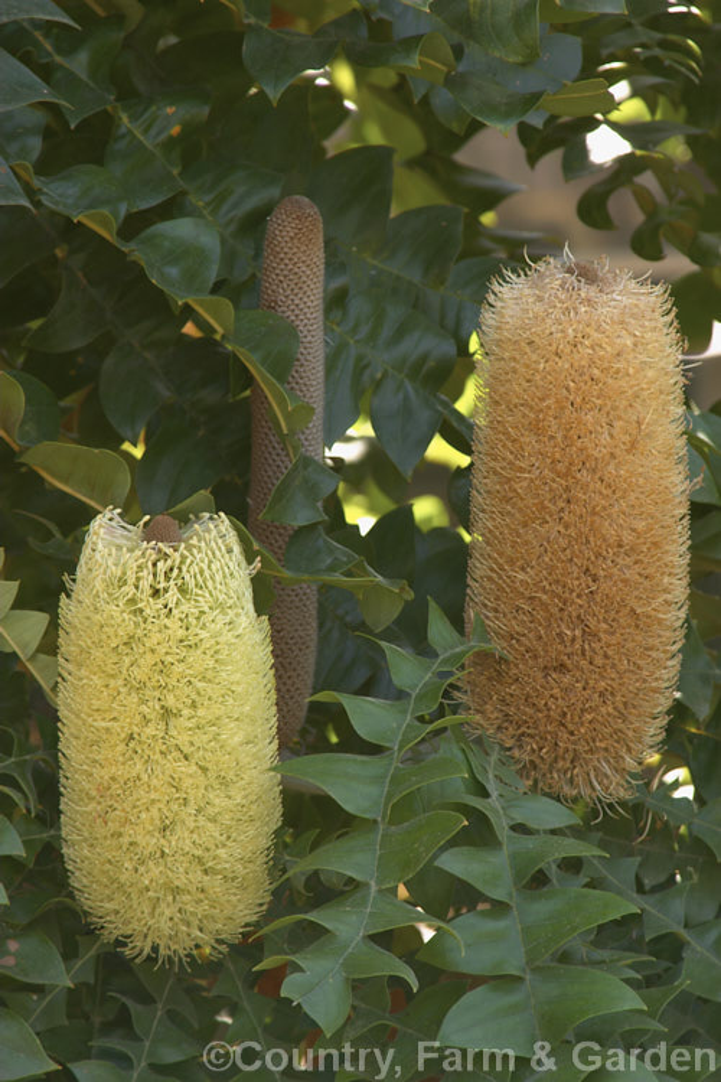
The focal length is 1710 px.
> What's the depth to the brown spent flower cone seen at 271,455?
Estimated at 807 millimeters.
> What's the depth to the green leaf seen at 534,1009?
Estimated at 651 millimeters.
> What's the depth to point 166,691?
Estimated at 672 millimeters.
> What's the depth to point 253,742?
Estimated at 698 millimeters.
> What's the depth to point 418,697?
Estimated at 734 millimeters.
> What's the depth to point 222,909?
Estimated at 708 millimeters.
